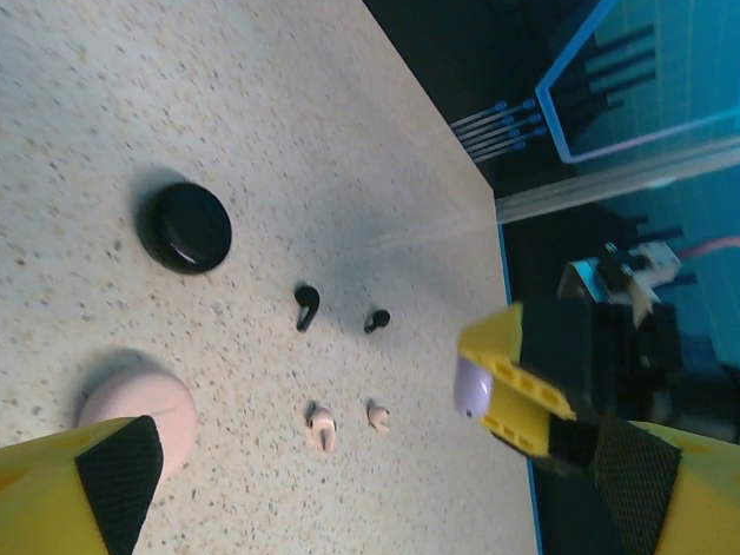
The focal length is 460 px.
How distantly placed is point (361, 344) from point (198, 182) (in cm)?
18.4

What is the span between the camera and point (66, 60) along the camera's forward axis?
0.691ft

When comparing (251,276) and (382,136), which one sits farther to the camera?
(382,136)

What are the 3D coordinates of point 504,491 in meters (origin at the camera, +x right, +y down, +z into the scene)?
(0.182, 0.290, 0.616)

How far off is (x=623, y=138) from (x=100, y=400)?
33.59 inches

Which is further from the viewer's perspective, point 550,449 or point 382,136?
point 382,136

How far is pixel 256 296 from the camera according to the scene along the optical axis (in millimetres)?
287

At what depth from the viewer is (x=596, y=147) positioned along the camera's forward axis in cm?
79.8

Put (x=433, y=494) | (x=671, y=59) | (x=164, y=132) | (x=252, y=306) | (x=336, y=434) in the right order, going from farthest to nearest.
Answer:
(x=671, y=59), (x=433, y=494), (x=336, y=434), (x=252, y=306), (x=164, y=132)

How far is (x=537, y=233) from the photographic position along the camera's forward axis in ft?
3.033

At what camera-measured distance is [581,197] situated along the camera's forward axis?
0.879 meters

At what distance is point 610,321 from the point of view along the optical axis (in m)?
0.232

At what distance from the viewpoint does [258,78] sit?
0.334m

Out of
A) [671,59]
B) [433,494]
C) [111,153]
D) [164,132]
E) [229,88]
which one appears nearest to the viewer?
[111,153]

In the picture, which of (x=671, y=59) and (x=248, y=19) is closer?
(x=248, y=19)

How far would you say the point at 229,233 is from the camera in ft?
0.824

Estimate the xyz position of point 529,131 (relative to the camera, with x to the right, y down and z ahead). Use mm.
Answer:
(266, -243, 759)

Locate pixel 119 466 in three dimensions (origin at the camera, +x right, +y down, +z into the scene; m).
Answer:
(-0.045, 0.034, 0.082)

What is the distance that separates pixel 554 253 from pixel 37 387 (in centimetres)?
87.2

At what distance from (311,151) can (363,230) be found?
88 millimetres

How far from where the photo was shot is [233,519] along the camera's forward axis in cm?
23.9

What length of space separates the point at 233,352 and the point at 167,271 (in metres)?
0.059

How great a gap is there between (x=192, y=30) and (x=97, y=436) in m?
0.281
